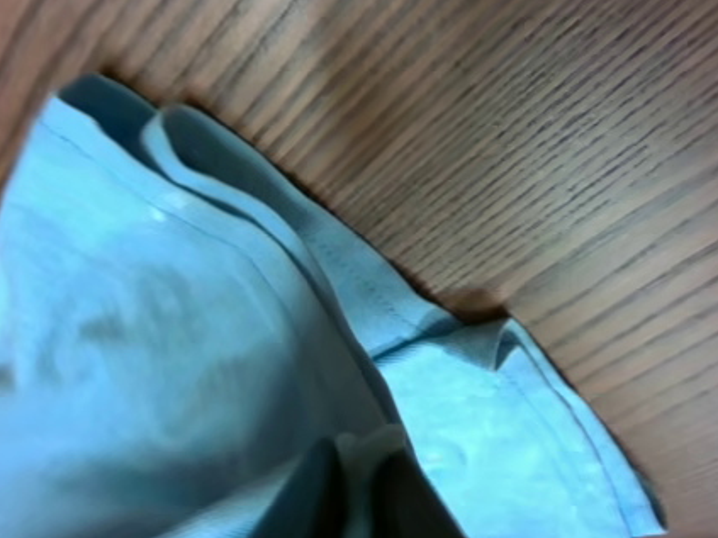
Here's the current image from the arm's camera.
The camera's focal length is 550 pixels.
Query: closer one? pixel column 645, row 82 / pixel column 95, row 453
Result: pixel column 645, row 82
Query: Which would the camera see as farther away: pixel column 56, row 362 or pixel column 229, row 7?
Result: pixel column 56, row 362
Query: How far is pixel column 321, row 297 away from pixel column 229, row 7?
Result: 7.0 centimetres
